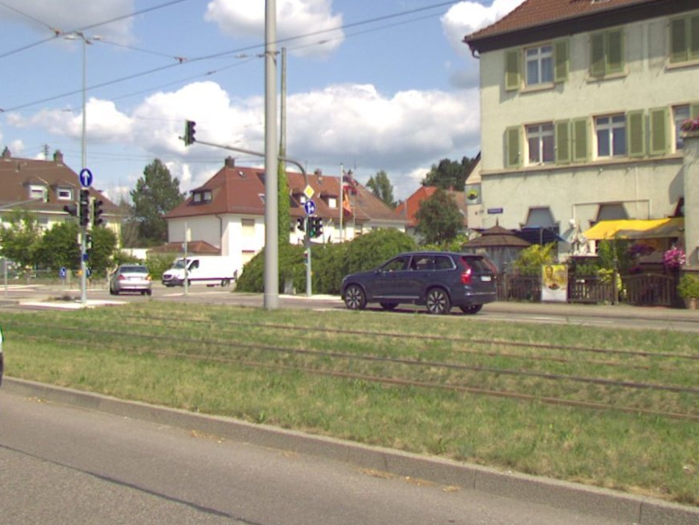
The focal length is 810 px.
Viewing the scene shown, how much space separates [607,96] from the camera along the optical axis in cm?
2975

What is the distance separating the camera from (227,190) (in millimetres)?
75591

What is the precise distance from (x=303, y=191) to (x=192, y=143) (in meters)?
5.59

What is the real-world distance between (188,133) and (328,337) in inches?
629

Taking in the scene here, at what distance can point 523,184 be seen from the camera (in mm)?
31879

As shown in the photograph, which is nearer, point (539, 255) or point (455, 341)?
point (455, 341)

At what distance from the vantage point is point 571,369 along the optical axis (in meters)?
9.71

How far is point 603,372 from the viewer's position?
9.52m

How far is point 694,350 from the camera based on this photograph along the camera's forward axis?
11.8m

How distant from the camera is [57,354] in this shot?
419 inches

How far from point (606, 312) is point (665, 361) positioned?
12417 millimetres

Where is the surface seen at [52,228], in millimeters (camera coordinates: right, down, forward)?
(-26202, -2895, 70035)

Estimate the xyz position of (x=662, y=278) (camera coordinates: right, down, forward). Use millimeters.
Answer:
(10534, 503, 27610)

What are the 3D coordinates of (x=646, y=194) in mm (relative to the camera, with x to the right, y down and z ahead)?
(10465, -2350, 28898)

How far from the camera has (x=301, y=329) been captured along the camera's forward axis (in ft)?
51.5

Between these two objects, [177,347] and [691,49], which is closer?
[177,347]

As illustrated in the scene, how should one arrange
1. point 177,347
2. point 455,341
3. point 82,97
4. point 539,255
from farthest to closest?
point 82,97
point 539,255
point 455,341
point 177,347

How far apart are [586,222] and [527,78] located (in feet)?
20.3

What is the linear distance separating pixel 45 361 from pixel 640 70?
82.2 ft

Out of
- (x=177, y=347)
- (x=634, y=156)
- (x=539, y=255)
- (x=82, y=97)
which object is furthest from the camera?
(x=82, y=97)

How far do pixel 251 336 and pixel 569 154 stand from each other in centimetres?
2021

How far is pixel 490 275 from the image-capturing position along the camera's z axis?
2168cm

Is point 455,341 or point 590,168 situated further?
point 590,168
